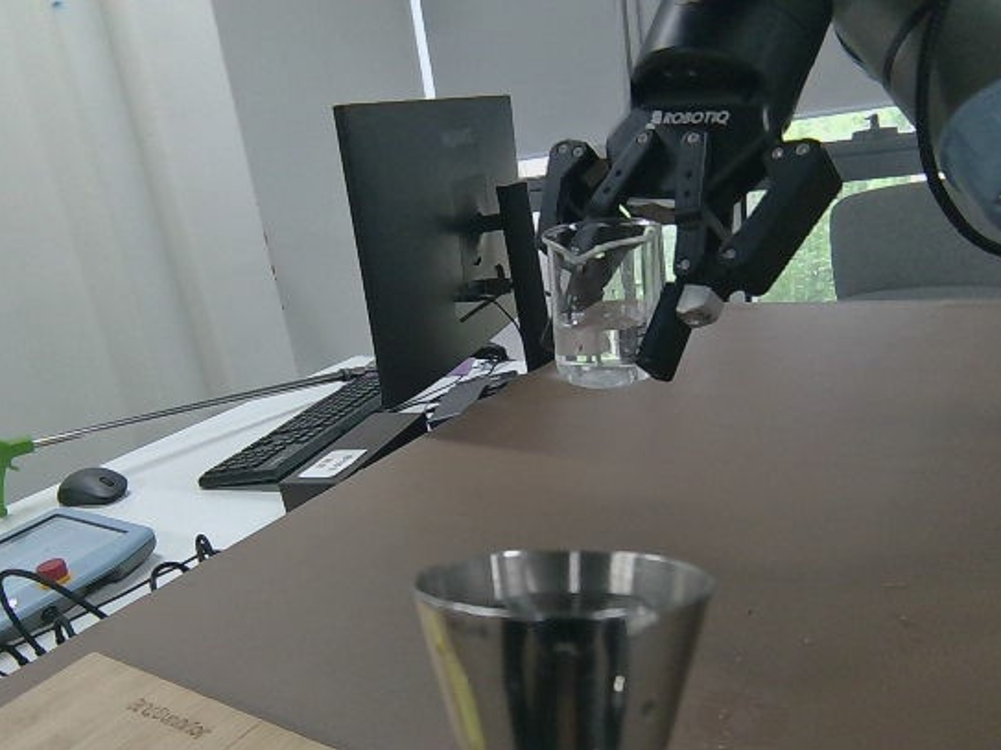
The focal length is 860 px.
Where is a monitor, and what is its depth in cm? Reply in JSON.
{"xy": [430, 164], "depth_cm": 101.8}
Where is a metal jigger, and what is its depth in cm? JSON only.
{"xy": [561, 649], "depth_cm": 11.2}
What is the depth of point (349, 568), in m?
0.67
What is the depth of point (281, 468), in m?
1.15
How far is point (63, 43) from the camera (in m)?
2.26
